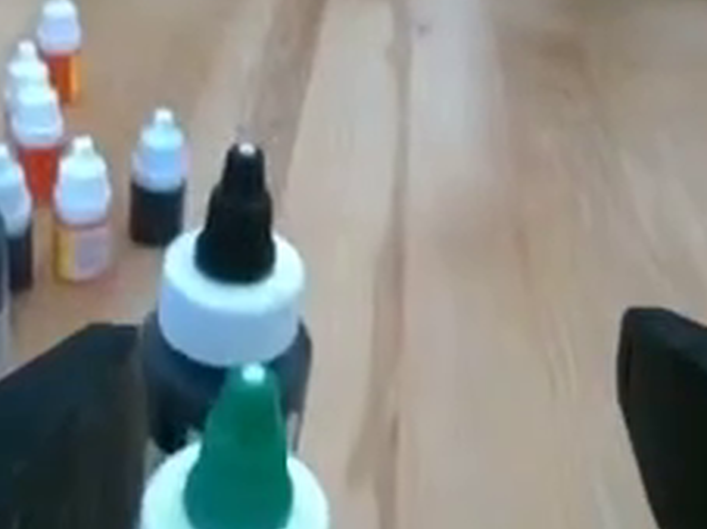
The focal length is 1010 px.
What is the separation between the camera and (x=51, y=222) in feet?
1.132

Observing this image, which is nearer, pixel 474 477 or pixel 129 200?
pixel 474 477

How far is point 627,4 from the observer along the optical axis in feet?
1.969

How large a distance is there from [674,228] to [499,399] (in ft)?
0.448

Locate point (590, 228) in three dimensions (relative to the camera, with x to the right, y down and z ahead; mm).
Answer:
(91, -15, 396)

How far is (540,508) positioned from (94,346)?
0.685ft

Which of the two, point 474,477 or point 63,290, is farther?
point 63,290

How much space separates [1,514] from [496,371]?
0.265 meters

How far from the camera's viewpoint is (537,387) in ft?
1.045

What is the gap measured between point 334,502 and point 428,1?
357 millimetres

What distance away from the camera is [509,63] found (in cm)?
50.7

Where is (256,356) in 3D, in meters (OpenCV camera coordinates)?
(-0.018, 0.017, 0.188)

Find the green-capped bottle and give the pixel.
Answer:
(228, 521)

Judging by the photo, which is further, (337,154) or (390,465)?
(337,154)

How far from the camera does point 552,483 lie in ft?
0.945

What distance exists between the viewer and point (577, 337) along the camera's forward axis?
1.120 feet

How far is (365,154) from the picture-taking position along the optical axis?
41.5cm

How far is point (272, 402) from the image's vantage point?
0.132 metres
